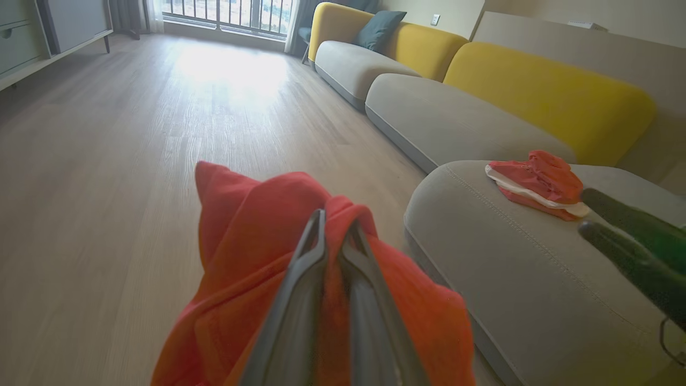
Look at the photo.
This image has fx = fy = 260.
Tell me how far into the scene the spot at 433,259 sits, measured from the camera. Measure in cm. Around 70.7 centimeters.
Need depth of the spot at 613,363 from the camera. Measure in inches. Estimated at 15.1 inches.
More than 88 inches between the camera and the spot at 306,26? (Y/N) Y
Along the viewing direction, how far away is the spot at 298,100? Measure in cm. Its depth is about 192.8 centimeters.
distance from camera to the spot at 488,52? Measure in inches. Its depth is about 64.8 inches.
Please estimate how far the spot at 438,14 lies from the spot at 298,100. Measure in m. The distance is about 1.585 meters.
